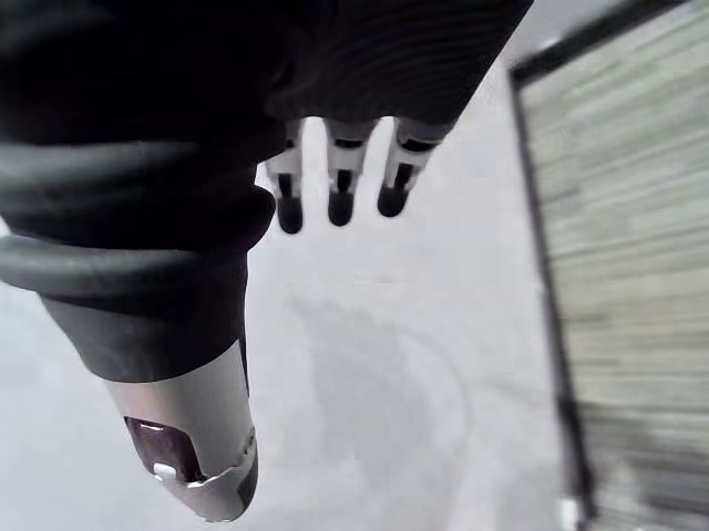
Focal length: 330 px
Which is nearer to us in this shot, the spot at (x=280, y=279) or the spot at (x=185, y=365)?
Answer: the spot at (x=185, y=365)
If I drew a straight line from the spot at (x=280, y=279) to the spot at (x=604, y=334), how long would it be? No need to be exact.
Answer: 541mm
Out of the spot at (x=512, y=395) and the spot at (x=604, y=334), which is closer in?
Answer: the spot at (x=512, y=395)
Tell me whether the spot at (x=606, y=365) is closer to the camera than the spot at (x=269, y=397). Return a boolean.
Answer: false
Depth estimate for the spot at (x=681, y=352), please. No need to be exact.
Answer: 452mm
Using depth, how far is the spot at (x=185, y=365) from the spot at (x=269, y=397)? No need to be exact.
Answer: 177mm
